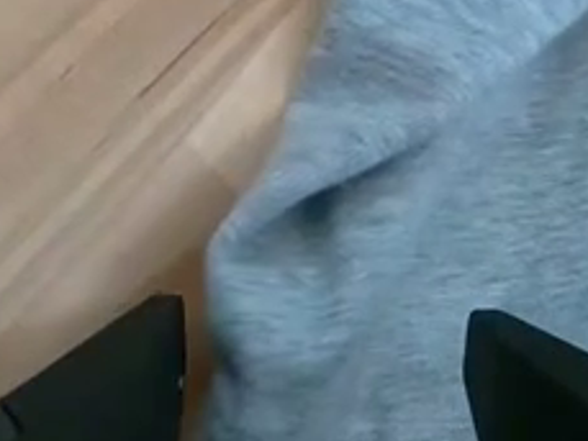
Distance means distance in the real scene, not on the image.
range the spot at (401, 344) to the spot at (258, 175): 3.5 cm.
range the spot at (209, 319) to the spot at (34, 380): 3.7 cm.
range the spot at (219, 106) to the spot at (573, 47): 8.2 cm.
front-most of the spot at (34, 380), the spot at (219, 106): The spot at (34, 380).
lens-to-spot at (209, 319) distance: 11.3 cm.
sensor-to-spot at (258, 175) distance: 12.2 cm.
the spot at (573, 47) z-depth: 16.6 cm.
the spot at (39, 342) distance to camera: 10.0 cm.
